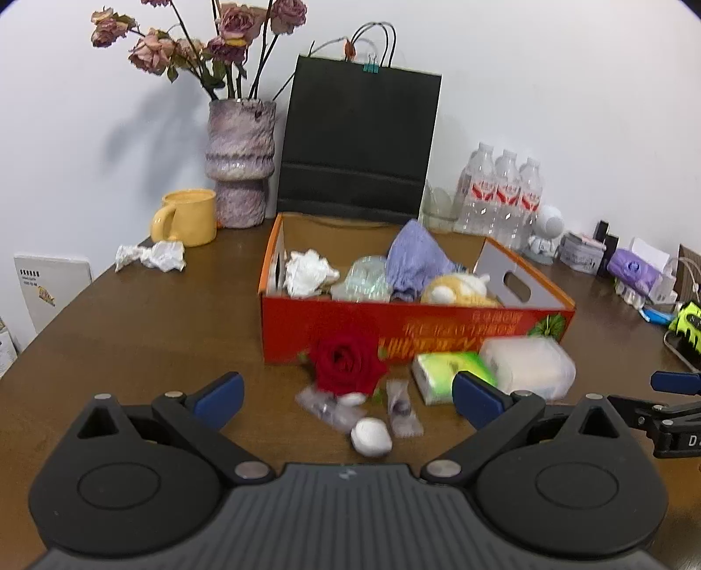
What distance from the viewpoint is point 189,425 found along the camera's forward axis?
7.3 centimetres

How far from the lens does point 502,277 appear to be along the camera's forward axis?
44.7 centimetres

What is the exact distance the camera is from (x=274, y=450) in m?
0.203

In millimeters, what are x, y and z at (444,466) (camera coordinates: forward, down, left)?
(60, 37, -20)

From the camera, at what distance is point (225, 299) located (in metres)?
0.365

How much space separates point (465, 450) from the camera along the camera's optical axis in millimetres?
66

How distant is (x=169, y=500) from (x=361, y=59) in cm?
70.2

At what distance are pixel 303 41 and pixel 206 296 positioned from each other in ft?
1.742

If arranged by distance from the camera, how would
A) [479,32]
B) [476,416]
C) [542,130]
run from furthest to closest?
[542,130]
[479,32]
[476,416]

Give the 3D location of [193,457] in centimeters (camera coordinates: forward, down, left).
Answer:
(5.9, 3.5, 3.3)

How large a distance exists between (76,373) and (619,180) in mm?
1158

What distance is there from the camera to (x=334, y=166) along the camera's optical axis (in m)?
0.536

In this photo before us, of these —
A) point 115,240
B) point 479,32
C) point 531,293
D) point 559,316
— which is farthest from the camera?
point 115,240

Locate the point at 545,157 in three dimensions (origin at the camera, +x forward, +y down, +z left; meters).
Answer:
(0.625, -0.323, -0.469)

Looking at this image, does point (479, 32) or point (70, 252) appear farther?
point (70, 252)

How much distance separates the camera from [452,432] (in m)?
0.233

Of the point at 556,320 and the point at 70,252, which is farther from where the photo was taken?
the point at 70,252

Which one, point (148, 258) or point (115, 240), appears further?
point (115, 240)

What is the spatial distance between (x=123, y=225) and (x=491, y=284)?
0.826 metres

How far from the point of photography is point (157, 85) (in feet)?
1.716

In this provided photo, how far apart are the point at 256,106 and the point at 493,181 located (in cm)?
48.8

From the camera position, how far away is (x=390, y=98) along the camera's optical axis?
1.587ft

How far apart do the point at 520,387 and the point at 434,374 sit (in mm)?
79
